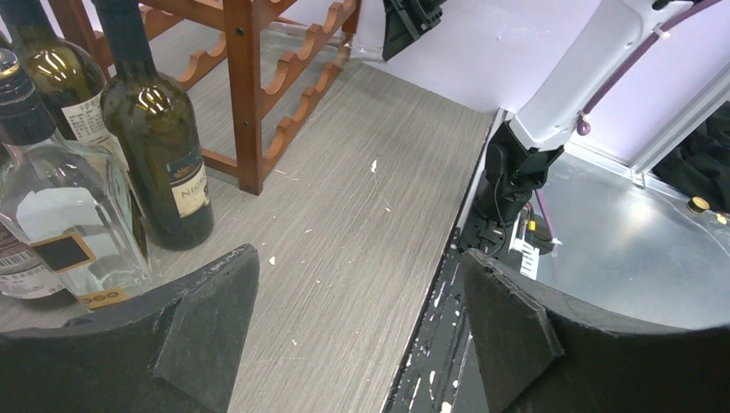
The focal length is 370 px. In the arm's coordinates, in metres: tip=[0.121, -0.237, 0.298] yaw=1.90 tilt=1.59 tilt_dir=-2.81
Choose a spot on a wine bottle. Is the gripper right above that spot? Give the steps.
Wine bottle: at (145, 101)
Where the gripper would land: below the image
Offset right in the image ≈ -0.168 m
Offset up in the image ≈ 0.183 m
Image right, in the arm's axes = (cos(yaw), sin(yaw)) = (cos(1.90), sin(1.90)) = (-0.323, 0.946)
Image up, in the arm's axes = (-sin(yaw), cos(yaw)) = (-0.946, -0.323)
Move = offset right × image right + offset up × image up = -0.168 × (-0.323, 0.946) + 0.183 × (-0.946, -0.323) = (-0.119, -0.218) m
Goal = tip + move = (0.121, -0.237) + (-0.119, -0.218) = (0.002, -0.455) m
Distance to move = √((-0.119)² + (-0.218)²) = 0.248 m
Lined up (within 0.02 m)? 0.248 ≥ 0.02, so no
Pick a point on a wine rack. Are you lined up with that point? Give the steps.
Wine rack: at (226, 17)
Where the gripper would land: below the image
Offset right in the image ≈ -0.119 m
Offset up in the image ≈ 0.265 m
Image right, in the arm's axes = (cos(yaw), sin(yaw)) = (cos(1.90), sin(1.90)) = (-0.323, 0.946)
Image up, in the arm's axes = (-sin(yaw), cos(yaw)) = (-0.946, -0.323)
Move = offset right × image right + offset up × image up = -0.119 × (-0.323, 0.946) + 0.265 × (-0.946, -0.323) = (-0.212, -0.198) m
Goal = tip + move = (0.121, -0.237) + (-0.212, -0.198) = (-0.091, -0.435) m
Distance to move = √((-0.212)² + (-0.198)²) = 0.290 m
Lined up (within 0.02 m)? 0.290 ≥ 0.02, so no
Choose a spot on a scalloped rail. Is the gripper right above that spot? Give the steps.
Scalloped rail: at (293, 64)
Where the gripper would land: below the image
Offset right in the image ≈ -0.070 m
Offset up in the image ≈ 0.380 m
Image right, in the arm's axes = (cos(yaw), sin(yaw)) = (cos(1.90), sin(1.90)) = (-0.323, 0.946)
Image up, in the arm's axes = (-sin(yaw), cos(yaw)) = (-0.946, -0.323)
Move = offset right × image right + offset up × image up = -0.070 × (-0.323, 0.946) + 0.380 × (-0.946, -0.323) = (-0.337, -0.189) m
Goal = tip + move = (0.121, -0.237) + (-0.337, -0.189) = (-0.216, -0.426) m
Distance to move = √((-0.337)² + (-0.189)²) = 0.386 m
Lined up (within 0.02 m)? 0.386 ≥ 0.02, so no
